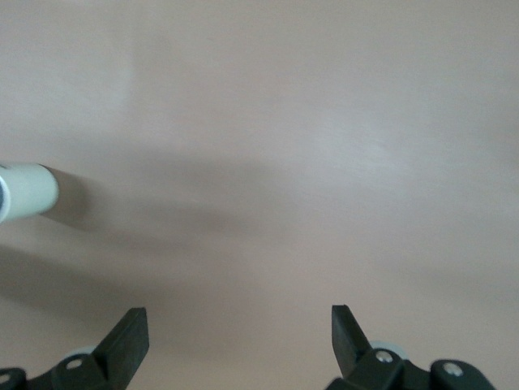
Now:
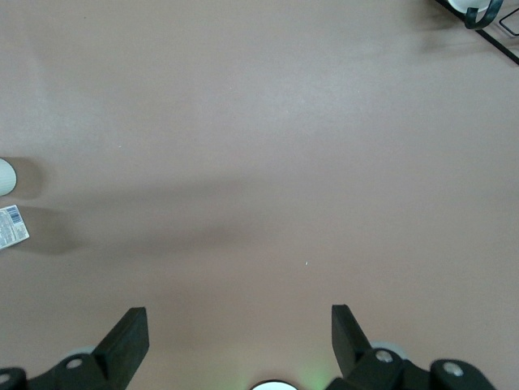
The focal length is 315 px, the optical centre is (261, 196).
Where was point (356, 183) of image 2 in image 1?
[463, 334]
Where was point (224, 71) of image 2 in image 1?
[350, 154]
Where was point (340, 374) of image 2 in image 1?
on the gripper
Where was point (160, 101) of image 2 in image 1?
[258, 163]
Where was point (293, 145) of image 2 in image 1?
[403, 266]
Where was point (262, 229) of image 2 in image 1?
[327, 352]
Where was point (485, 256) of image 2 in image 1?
out of view
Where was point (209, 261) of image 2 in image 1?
[248, 368]
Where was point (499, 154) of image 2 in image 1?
out of view
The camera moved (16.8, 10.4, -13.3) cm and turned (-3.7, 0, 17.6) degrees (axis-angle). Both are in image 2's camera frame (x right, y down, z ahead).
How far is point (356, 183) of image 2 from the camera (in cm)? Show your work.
Same point in image 1: (463, 334)
Lens distortion: small
Corrected for the turn = (463, 334) rotated by (3.7, 0, -17.6) degrees = (488, 245)
Disparity in x = 488 − 356 = 132 px
Pixels from centre = 488 − 261 = 227 px
Depth = (focal length × move right − pixels from centre × move ahead) ÷ disparity = (315 × 16.8 − 227 × (-13.3)) ÷ 132 = (5292 − (-3019.1)) ÷ 132 = 8311.1 ÷ 132 = 63.0 cm
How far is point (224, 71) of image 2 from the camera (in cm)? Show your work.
Same point in image 1: (350, 154)
Lens distortion: small
Corrected for the turn = (350, 154) rotated by (3.7, 0, -17.6) degrees = (331, 108)
Disparity in x = 331 − 224 = 107 px
Pixels from centre = 331 − 261 = 70 px
Depth = (focal length × move right − pixels from centre × move ahead) ÷ disparity = (315 × 16.8 − 70 × (-13.3)) ÷ 107 = (5292 − (-931)) ÷ 107 = 6223 ÷ 107 = 58.2 cm
